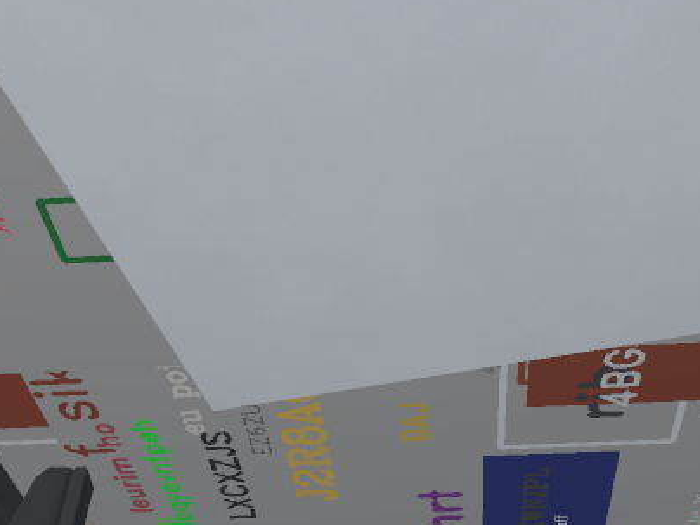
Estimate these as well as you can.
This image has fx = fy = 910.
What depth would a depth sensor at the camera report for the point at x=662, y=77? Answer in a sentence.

The point at x=662, y=77 lies at roughly 160 mm from the camera.

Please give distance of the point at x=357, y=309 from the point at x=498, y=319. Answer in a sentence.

Measured in 3D, the distance from the point at x=357, y=309 to the point at x=498, y=319 is 32 mm.

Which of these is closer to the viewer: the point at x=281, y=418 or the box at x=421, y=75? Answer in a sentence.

Between the point at x=281, y=418 and the box at x=421, y=75, the one more in the foreground is the box at x=421, y=75.

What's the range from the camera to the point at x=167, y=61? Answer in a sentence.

Seen from the camera, the point at x=167, y=61 lies at a depth of 160 mm.

